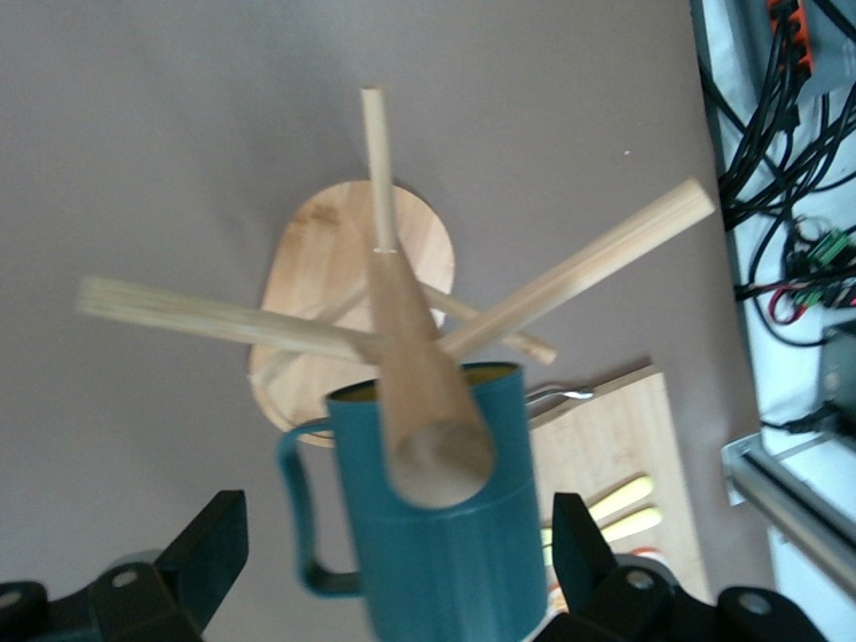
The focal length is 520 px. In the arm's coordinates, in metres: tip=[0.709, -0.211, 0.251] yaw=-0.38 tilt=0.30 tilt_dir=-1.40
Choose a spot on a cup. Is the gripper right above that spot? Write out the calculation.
Cup: pixel (440, 535)
Going straight down, the gripper lands at: (399, 522)
Gap right in the picture ≈ 0.009 m
Gap up in the picture ≈ 0.016 m, ignoring height (the point only appears below the landing spot because of the viewpoint)
Picture right, in the arm's axes = (cos(yaw), sin(yaw)) = (cos(-0.38), sin(-0.38)) = (0.929, -0.371)
Picture up, in the arm's axes = (-sin(yaw), cos(yaw)) = (0.371, 0.929)
Move = gap right × picture right + gap up × picture up = 0.009 × (0.929, -0.371) + 0.016 × (0.371, 0.929) = (0.014, 0.012) m
Target = tip + move = (0.709, -0.211) + (0.014, 0.012) = (0.723, -0.199) m
Length of the move = √(0.014² + 0.012²) = 0.018 m
Lined up (within 0.02 m)? 0.018 < 0.02, so yes
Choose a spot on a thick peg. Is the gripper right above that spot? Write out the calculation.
Thick peg: pixel (430, 427)
Going straight down, the gripper lands at: (399, 522)
Gap right in the picture ≈ 0.006 m
Gap up in the picture ≈ 0.056 m
Picture right, in the arm's axes = (cos(yaw), sin(yaw)) = (cos(-0.38), sin(-0.38)) = (0.929, -0.371)
Picture up, in the arm's axes = (-sin(yaw), cos(yaw)) = (0.371, 0.929)
Move = gap right × picture right + gap up × picture up = 0.006 × (0.929, -0.371) + 0.056 × (0.371, 0.929) = (0.026, 0.050) m
Target = tip + move = (0.709, -0.211) + (0.026, 0.050) = (0.735, -0.161) m
Length of the move = √(0.026² + 0.050²) = 0.056 m
Lined up (within 0.02 m)? 0.056 ≥ 0.02, so no
